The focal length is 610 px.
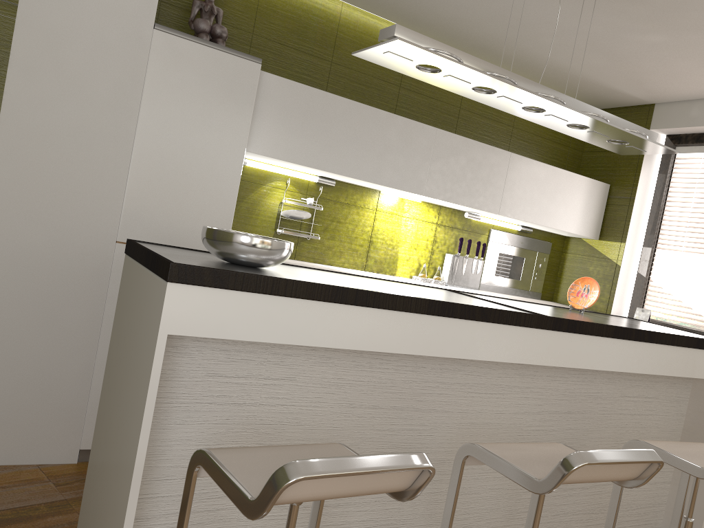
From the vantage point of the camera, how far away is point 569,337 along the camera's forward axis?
2453 millimetres

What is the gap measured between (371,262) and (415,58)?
6.50ft

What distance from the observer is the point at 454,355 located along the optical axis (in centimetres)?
216

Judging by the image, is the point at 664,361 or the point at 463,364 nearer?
the point at 463,364

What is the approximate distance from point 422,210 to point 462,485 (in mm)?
2132

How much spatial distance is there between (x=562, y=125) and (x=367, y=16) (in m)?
1.62

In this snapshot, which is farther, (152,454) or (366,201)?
(366,201)

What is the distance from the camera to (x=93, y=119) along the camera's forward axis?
2716mm

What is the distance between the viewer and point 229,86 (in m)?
3.00

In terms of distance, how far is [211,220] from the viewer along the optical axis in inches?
120

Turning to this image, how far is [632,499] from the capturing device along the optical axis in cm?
316

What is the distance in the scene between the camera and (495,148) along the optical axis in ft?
13.3

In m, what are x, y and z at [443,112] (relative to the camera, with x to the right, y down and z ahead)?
(0.64, -1.05, 4.22)

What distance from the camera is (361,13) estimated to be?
3.81 m

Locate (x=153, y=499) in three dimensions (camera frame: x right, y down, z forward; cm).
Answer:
(-62, 73, 190)

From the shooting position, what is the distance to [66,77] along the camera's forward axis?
2640 mm

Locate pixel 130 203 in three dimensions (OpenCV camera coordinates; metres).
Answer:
(-1.03, -0.28, 2.84)

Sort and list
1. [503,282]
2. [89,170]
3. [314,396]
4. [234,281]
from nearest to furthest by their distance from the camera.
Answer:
1. [234,281]
2. [314,396]
3. [89,170]
4. [503,282]

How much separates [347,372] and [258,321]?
54 centimetres

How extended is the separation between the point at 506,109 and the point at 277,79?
1.24m

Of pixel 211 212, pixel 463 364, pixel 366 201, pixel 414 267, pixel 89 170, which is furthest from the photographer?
pixel 414 267

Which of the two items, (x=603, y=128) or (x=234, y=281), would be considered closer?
(x=234, y=281)

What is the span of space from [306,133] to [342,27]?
33.7 inches
